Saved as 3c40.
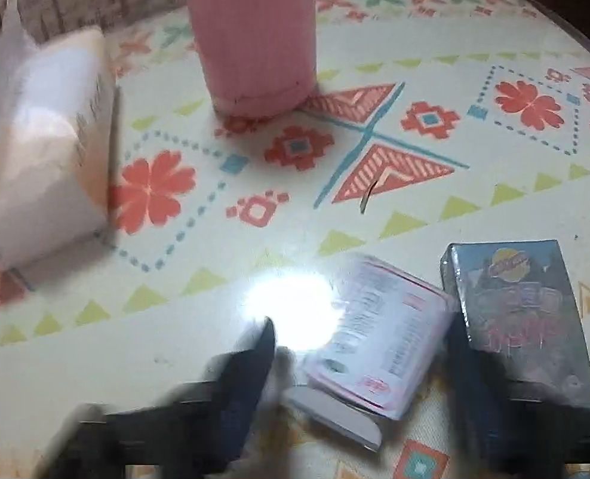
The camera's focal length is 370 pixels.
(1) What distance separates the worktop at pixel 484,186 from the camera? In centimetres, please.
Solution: 17.2
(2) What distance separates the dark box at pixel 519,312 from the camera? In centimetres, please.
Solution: 12.0
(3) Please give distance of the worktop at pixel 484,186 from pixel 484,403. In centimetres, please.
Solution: 12.9
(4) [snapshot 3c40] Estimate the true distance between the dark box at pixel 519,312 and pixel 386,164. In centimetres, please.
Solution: 10.1
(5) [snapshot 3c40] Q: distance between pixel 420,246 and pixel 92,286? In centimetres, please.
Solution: 16.2
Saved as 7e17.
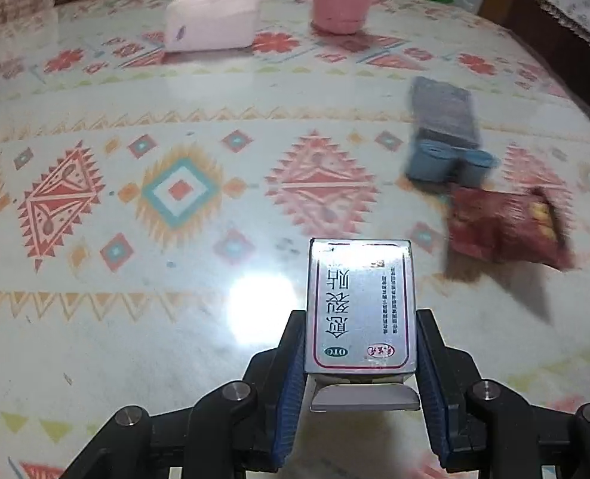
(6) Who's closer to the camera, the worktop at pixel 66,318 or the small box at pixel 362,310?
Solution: small box
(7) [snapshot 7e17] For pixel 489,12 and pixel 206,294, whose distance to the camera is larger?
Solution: pixel 489,12
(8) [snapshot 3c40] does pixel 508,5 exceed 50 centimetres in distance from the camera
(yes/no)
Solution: No.
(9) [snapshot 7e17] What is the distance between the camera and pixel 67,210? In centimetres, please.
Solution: 21.3
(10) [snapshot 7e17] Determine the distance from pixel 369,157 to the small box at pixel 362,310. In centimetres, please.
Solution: 17.1
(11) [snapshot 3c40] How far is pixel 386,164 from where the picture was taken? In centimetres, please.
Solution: 18.4
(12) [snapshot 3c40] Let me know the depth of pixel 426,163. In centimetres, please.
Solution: 18.2
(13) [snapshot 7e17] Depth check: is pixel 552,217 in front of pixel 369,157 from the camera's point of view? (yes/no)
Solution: Yes.
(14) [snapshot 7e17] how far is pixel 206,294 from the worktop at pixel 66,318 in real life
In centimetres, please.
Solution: 8.5
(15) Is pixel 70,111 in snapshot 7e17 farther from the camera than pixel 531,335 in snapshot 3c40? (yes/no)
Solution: Yes.
